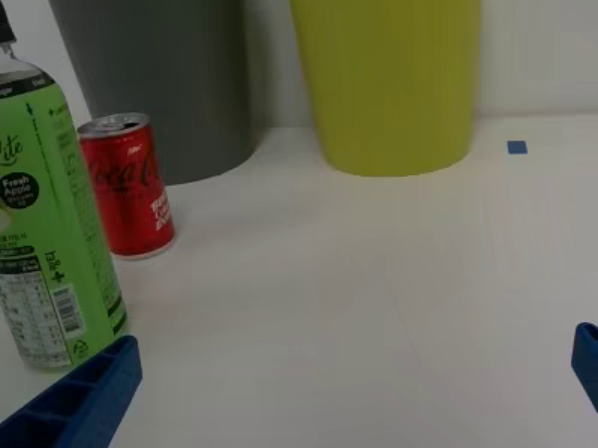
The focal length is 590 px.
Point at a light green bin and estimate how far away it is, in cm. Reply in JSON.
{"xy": [388, 41], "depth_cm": 51.1}
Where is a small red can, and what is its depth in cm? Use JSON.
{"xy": [131, 197], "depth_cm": 43.8}
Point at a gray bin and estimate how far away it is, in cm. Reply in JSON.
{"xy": [176, 36], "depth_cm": 53.8}
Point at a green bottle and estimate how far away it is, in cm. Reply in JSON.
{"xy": [59, 283], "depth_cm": 32.0}
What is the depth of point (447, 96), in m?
0.55
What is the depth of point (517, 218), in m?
0.47
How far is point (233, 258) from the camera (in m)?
0.45
